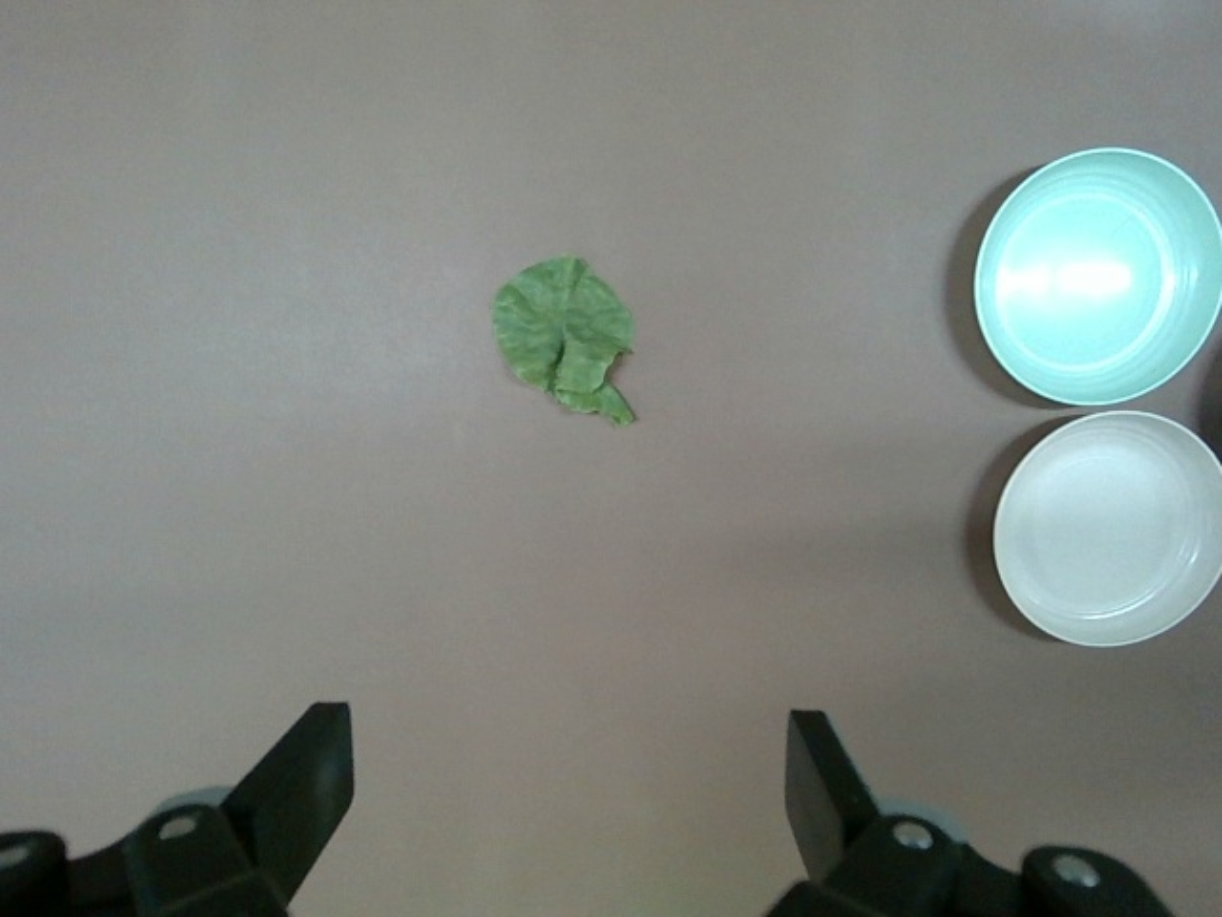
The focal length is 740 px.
**In this image, is the leaf located at (562, 325) narrower than 2 inches? (Y/N)**
N.

**Along the viewing direction, how far away is the leaf located at (562, 325) (inches)? Roughly is fine.**
Estimated at 24 inches.

**If I drew a straight line from the mint-green plate located at (1100, 253) to the leaf located at (562, 325), how long would it be (inches)? Roughly is fine.**
Looks like 17 inches.

**What distance is the mint-green plate located at (1100, 253) from the camera at (inches)? Roughly is fine.**
It's roughly 23 inches from the lens.

